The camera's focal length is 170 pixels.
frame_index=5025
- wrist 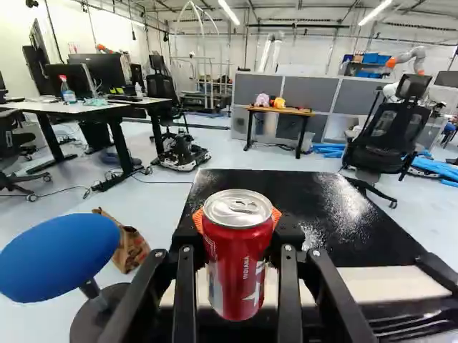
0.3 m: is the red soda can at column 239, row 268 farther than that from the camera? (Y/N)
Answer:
N
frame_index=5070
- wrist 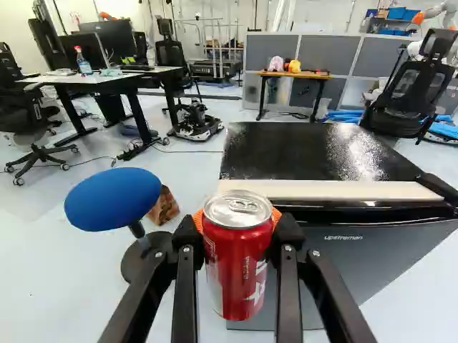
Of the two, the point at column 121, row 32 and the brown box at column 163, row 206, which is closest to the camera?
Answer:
brown box at column 163, row 206
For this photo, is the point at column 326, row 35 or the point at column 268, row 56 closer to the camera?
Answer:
point at column 326, row 35
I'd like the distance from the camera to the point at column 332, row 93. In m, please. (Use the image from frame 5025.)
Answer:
2.61
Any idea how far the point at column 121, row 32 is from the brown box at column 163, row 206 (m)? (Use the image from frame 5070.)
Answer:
1.86
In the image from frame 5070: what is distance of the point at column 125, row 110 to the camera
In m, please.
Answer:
3.31
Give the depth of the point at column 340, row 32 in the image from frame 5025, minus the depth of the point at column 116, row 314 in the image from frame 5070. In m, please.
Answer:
5.54
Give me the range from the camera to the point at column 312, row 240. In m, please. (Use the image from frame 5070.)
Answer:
0.33
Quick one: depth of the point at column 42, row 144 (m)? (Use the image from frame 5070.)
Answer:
2.17
